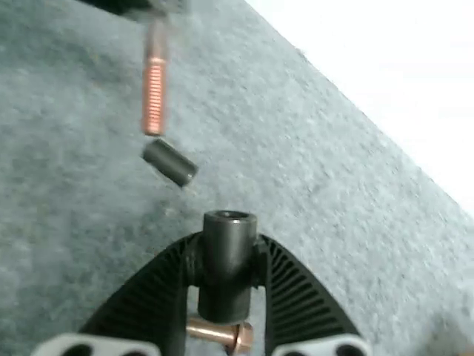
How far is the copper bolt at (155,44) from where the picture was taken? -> Somewhere near 5.3 inches.
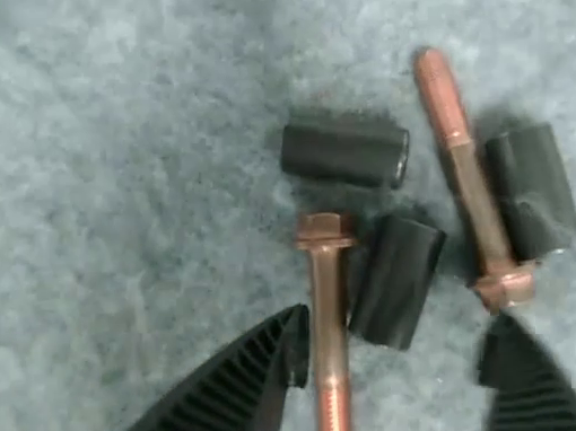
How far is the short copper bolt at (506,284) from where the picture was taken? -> Somewhere near 5.0 inches.
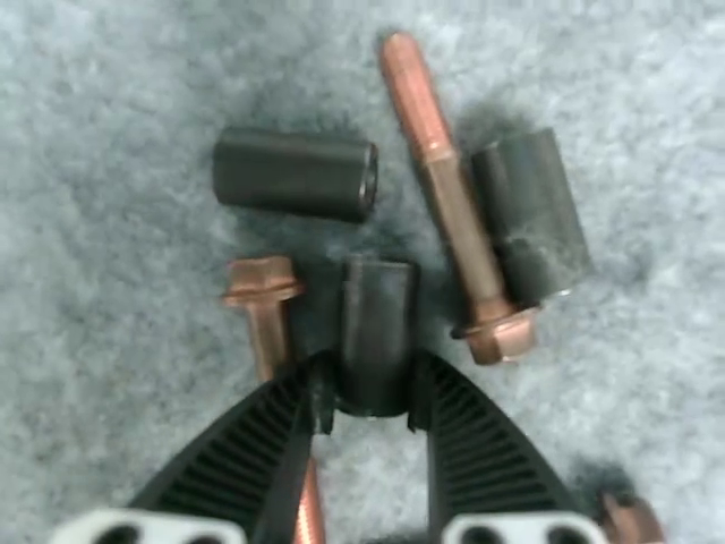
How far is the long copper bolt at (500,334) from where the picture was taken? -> Somewhere near 4.1 inches.
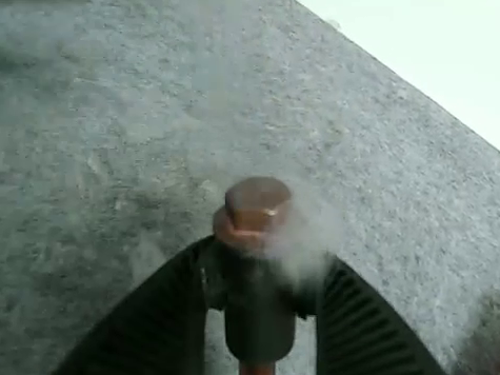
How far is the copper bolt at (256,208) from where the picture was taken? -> Somewhere near 4.4 inches.
